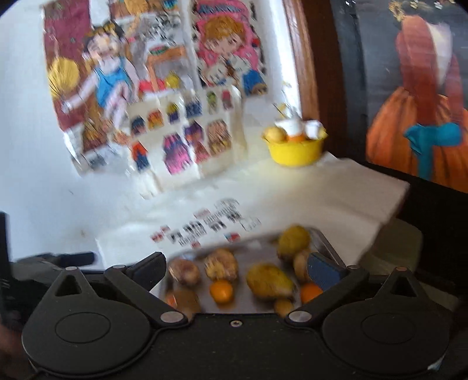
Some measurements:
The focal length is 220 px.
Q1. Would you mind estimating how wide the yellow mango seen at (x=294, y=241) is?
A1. 2.4 inches

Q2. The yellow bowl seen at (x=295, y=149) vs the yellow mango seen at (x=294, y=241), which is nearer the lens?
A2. the yellow mango

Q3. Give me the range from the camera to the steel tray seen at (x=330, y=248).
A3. 13.7 inches

